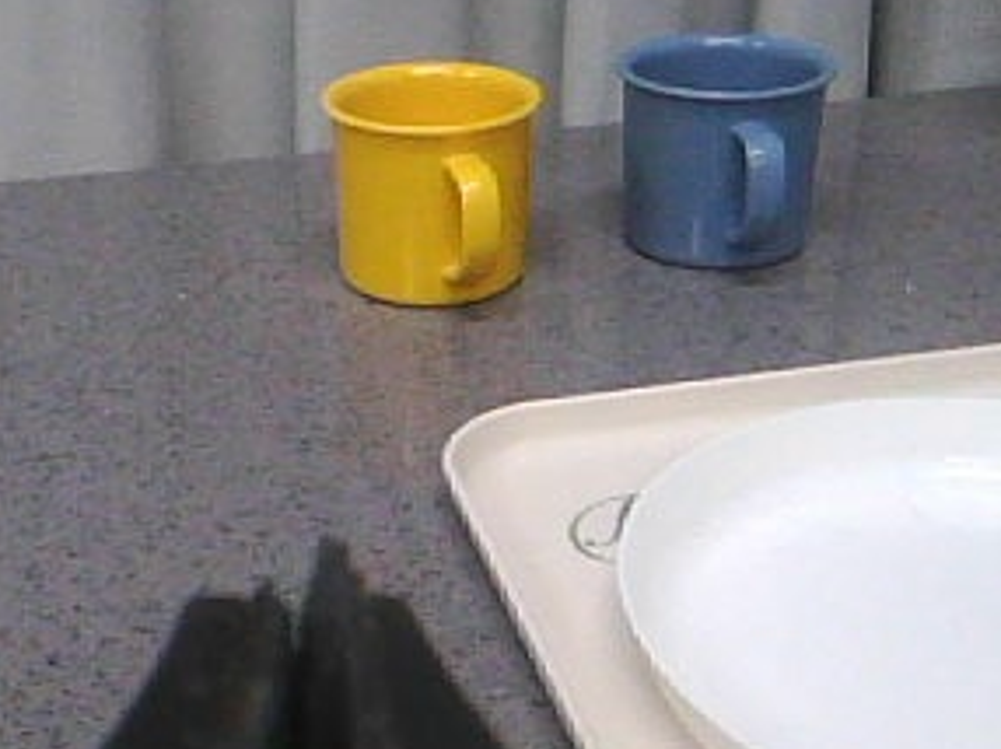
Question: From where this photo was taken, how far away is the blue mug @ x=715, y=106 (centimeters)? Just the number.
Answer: 58.4

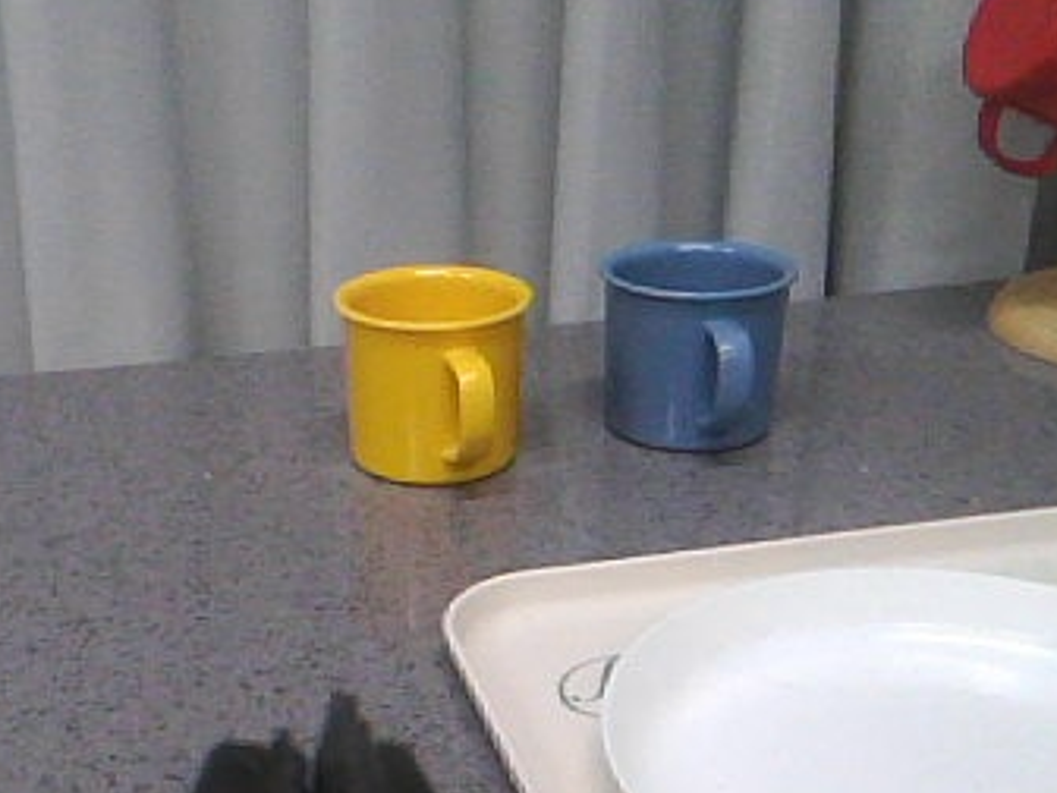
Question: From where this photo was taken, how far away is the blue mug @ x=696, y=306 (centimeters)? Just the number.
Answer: 58.1

